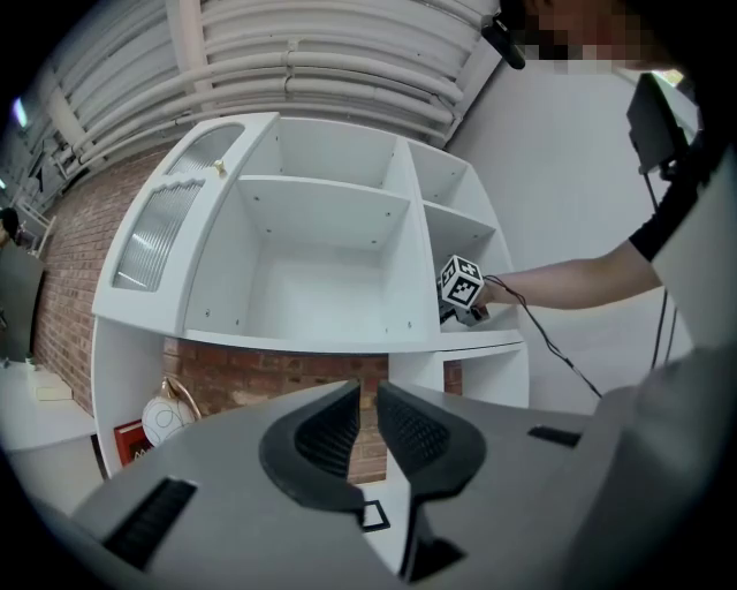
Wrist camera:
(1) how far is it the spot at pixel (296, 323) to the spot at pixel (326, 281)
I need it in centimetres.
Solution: 15.0 cm.
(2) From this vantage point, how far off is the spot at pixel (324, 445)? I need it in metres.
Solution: 0.068 m.
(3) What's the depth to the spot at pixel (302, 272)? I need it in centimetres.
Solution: 50.7 cm.
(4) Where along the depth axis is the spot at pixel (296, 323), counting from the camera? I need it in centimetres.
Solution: 46.5 cm.
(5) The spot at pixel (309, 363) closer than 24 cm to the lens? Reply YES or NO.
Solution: NO.
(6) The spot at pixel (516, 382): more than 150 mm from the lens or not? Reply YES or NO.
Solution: YES.
